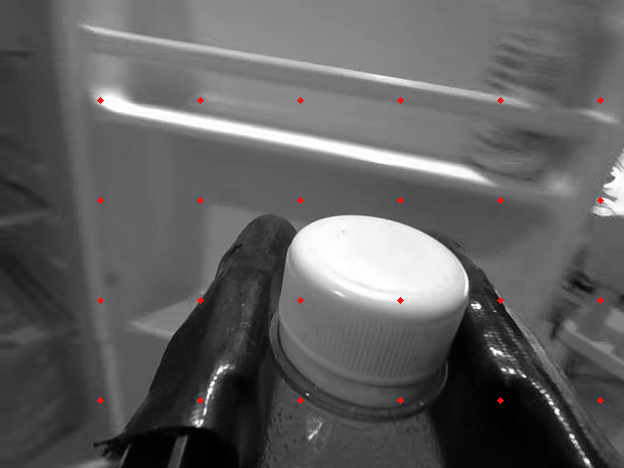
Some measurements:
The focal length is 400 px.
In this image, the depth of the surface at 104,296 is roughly 359 mm.
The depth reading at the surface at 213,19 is 309 mm.
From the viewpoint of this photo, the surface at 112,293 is 365 mm away.
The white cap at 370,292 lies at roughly 55 mm from the camera.
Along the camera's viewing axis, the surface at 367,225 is 72 mm out.
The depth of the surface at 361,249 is 65 mm.
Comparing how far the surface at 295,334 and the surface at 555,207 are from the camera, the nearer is the surface at 295,334.
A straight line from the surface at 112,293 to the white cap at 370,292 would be 370 mm long.
